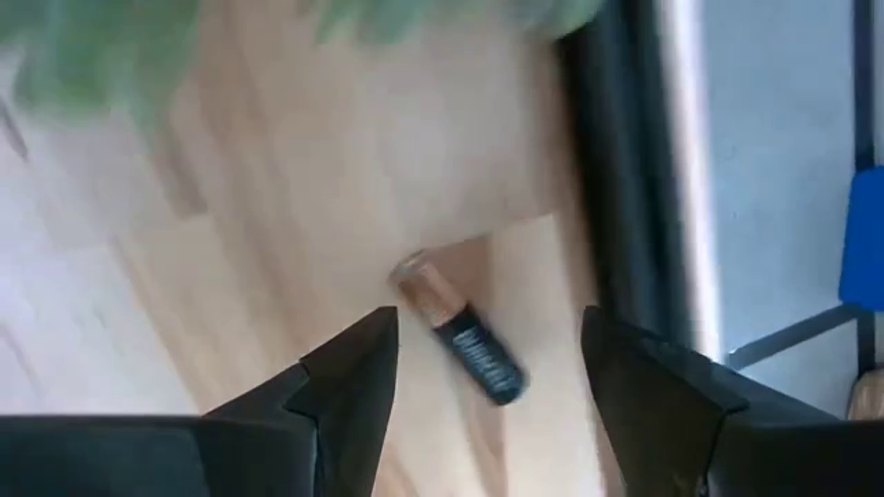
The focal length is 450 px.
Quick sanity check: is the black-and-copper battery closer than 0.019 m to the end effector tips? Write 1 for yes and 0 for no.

0

